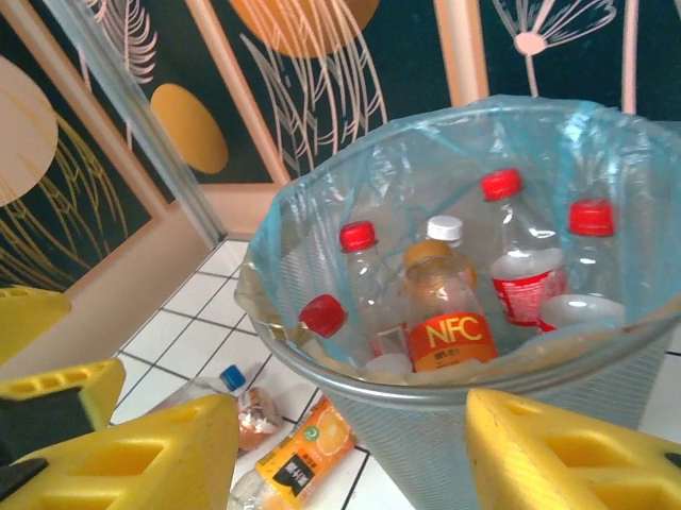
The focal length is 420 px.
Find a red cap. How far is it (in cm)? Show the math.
Position in the image: (322, 316)
Edge pixels: (310, 302), (338, 330)
Apparent size = sqrt((338 - 310)^2 + (330 - 302)^2) = 40 px
Actual size: about 2.7 cm
Distance from the camera = focal length * actual size / apparent size = 420 * 2.7 / 40 = 28.4 cm
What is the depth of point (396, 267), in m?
0.365
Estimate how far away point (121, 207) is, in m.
0.789
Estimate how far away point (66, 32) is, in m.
0.682
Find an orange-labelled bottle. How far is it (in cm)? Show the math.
Position in the image: (448, 326)
Edge pixels: (408, 308), (476, 298)
Apparent size = sqrt((476 - 408)^2 + (308 - 298)^2) = 69 px
Actual size: about 5.1 cm
Distance from the camera = focal length * actual size / apparent size = 420 * 5.1 / 69 = 31.0 cm
